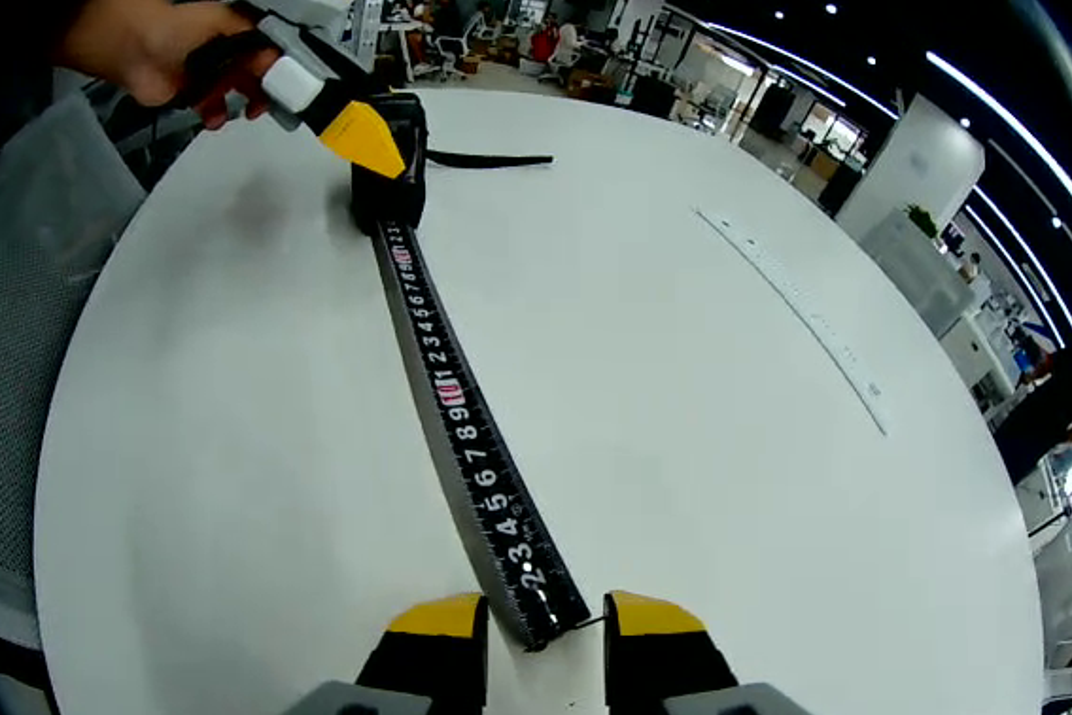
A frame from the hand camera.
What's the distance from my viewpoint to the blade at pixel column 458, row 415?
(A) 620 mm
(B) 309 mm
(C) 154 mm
(C)
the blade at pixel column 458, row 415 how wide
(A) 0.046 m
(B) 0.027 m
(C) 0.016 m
(B)
